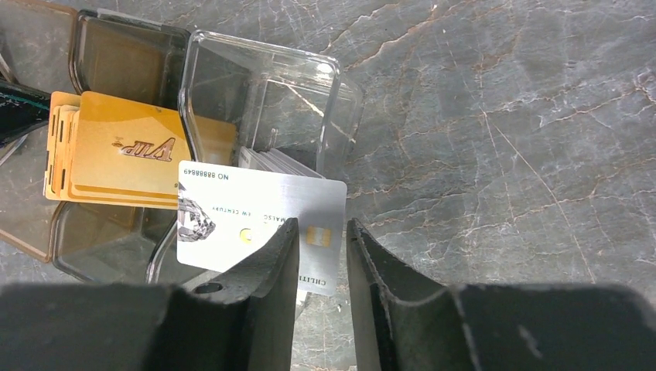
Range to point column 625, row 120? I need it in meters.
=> approximately 0.16 m
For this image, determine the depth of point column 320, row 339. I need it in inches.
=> approximately 9 in
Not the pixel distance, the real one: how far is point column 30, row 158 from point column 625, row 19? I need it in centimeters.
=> approximately 45 cm
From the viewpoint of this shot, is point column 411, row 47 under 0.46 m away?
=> yes
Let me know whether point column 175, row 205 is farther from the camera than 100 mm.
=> yes
